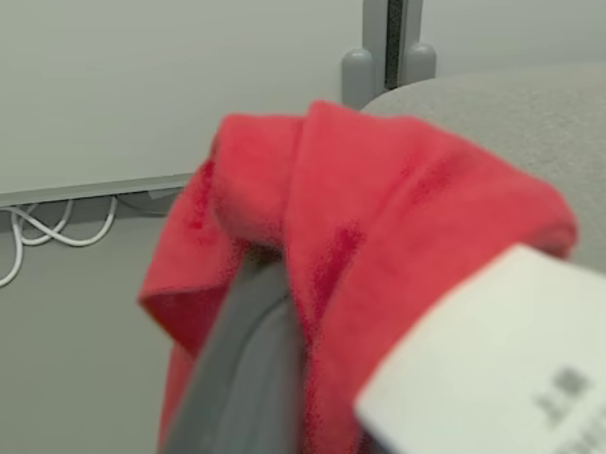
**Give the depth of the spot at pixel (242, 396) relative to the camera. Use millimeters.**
69 millimeters

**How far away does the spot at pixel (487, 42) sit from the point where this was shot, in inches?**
31 inches

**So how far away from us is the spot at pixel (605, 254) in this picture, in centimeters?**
34 centimeters

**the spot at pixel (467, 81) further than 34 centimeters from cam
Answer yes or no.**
yes

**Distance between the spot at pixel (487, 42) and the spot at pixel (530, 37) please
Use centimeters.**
6 centimeters

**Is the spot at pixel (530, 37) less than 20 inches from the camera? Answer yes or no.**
no

